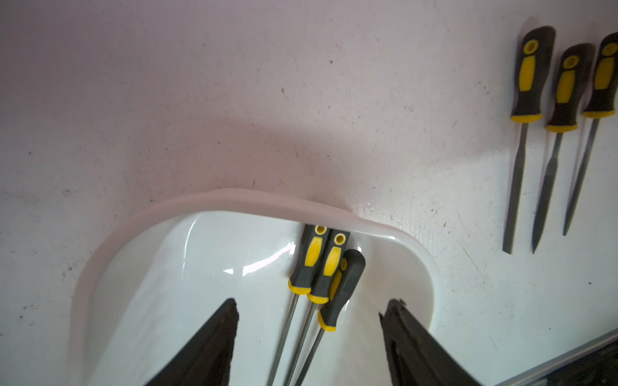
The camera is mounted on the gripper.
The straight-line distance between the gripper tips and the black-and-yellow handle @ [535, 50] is 22.8 cm.
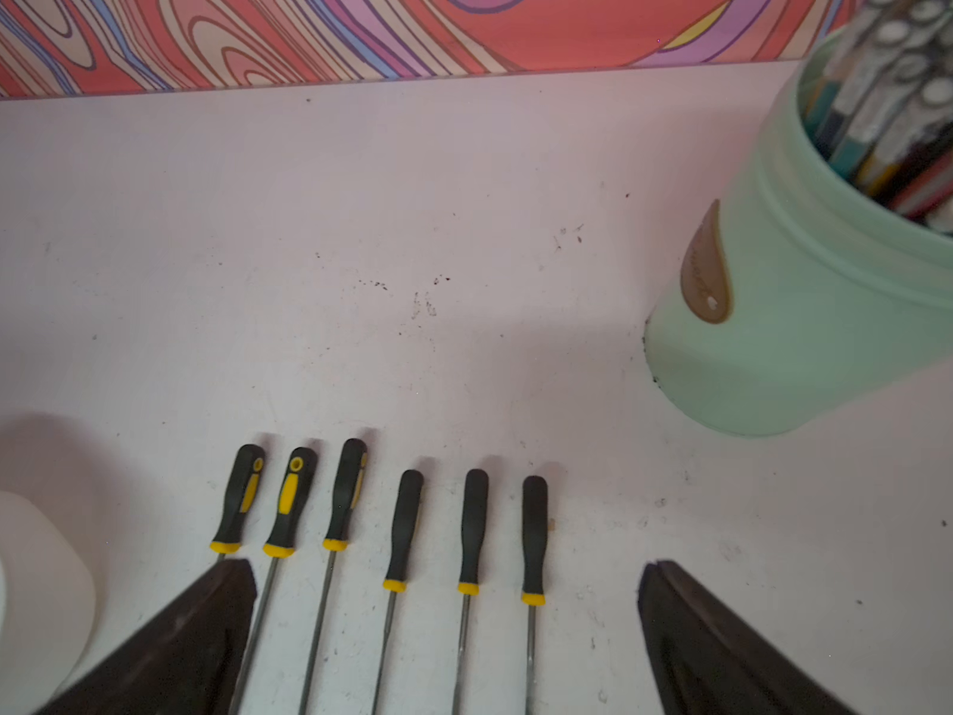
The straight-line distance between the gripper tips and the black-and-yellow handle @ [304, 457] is 19.3 cm.
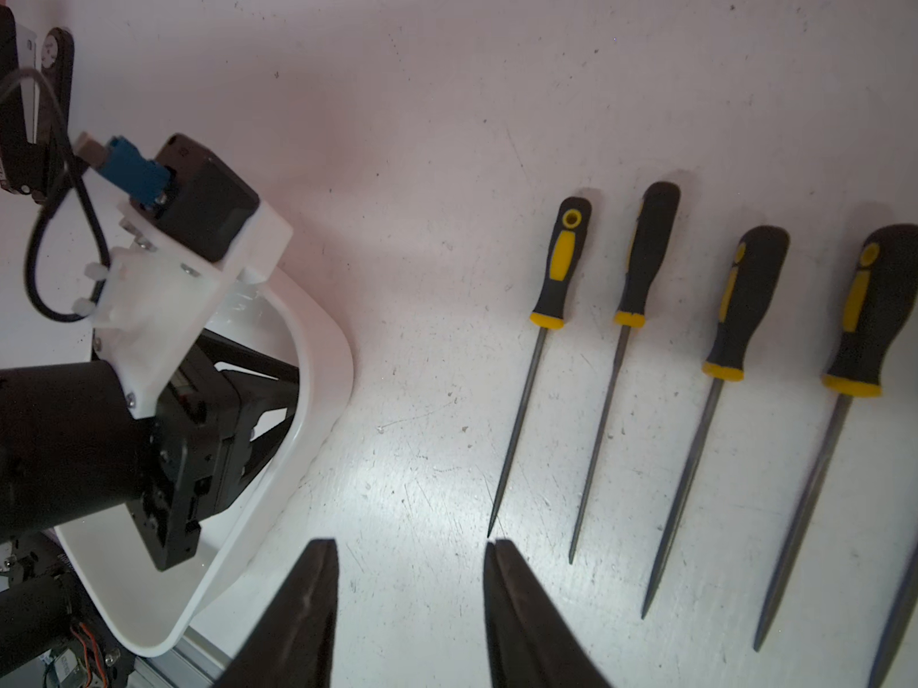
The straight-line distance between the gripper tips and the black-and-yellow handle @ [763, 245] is 17.9 cm.
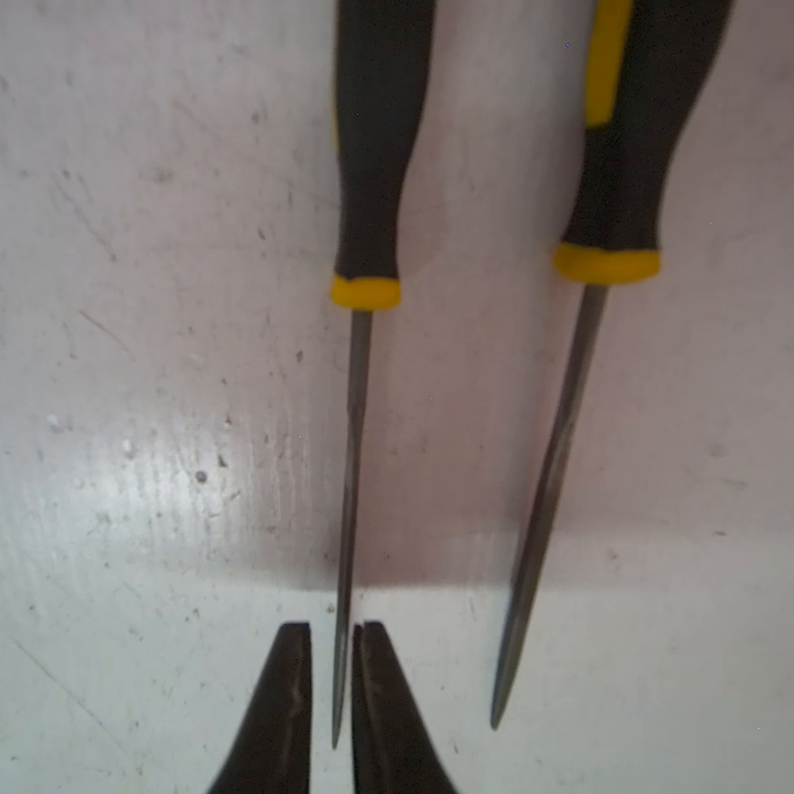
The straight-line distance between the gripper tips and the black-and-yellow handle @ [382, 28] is 10.4 cm.
